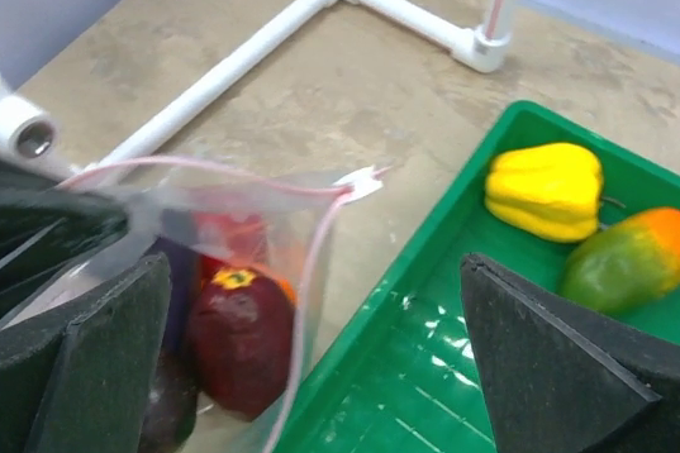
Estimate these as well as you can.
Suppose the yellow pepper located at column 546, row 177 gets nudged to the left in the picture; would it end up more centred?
Yes
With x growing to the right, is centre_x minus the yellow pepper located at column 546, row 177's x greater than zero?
No
